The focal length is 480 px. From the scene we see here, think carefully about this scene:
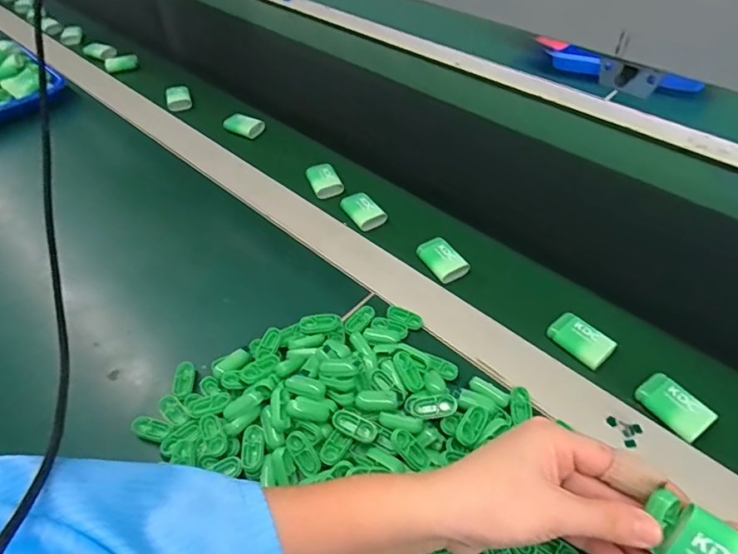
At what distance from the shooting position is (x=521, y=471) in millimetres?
250

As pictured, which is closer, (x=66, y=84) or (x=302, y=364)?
(x=302, y=364)

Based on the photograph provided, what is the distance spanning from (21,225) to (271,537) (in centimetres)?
54.4

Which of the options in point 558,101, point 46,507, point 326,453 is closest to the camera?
point 46,507

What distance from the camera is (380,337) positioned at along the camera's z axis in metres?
0.433

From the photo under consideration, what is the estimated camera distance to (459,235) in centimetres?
60.6

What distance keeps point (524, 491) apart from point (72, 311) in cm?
44.5

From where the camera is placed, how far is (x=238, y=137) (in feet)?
2.290

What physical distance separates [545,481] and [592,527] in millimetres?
30

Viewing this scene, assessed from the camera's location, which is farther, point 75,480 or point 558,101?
point 558,101

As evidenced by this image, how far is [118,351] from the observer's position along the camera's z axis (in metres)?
0.445

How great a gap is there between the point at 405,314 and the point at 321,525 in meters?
0.219

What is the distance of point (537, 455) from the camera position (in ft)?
0.838

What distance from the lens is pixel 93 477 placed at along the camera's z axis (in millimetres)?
273

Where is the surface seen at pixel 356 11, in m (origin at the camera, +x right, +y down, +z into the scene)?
(-0.029, -0.599, 1.085)

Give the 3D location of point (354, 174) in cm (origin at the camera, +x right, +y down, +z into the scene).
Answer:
(-1.9, -13.1, 61.5)

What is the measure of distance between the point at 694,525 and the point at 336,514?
180 mm

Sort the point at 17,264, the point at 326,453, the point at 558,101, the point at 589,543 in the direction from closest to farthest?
the point at 589,543, the point at 326,453, the point at 17,264, the point at 558,101

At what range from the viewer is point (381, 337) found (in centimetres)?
43.3

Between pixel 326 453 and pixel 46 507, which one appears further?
pixel 326 453

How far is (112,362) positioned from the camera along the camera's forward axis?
437mm

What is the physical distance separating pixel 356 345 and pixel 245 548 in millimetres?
196

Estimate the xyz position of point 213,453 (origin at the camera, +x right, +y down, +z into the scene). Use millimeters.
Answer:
(-117, 133, 362)
